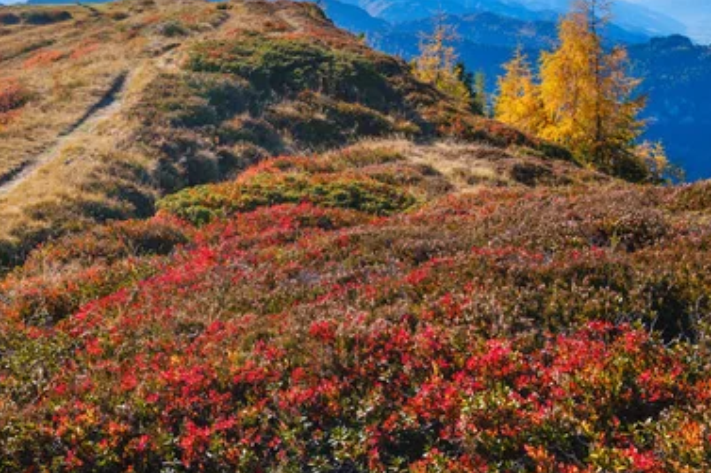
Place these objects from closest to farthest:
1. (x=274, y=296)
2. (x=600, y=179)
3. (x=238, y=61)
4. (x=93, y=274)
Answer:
(x=274, y=296) < (x=93, y=274) < (x=600, y=179) < (x=238, y=61)

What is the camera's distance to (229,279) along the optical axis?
11.5m

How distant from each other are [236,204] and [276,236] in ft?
15.6

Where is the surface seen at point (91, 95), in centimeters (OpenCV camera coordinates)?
(-1418, -760, 3177)

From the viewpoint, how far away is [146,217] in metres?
19.3

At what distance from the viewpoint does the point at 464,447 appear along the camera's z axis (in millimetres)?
6346

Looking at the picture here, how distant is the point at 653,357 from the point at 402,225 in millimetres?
7683

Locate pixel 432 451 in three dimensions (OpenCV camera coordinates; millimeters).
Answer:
(708, 2037, 6286)

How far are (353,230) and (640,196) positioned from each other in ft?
21.2

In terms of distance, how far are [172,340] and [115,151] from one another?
15.6 metres

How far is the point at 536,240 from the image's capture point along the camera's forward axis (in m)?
11.3

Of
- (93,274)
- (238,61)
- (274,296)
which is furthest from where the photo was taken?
(238,61)

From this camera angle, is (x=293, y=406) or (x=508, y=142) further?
(x=508, y=142)

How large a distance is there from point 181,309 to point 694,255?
777cm

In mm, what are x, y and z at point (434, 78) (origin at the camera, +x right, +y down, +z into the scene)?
(8827, -18037, 71764)

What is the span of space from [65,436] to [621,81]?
47.9 metres

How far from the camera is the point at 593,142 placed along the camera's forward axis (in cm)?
4652

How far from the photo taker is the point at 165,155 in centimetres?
2379

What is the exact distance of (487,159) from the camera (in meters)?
29.3

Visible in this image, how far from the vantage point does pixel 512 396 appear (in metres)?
6.73

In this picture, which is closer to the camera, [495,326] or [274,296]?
[495,326]

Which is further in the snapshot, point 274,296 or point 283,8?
point 283,8

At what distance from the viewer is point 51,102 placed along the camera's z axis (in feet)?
101
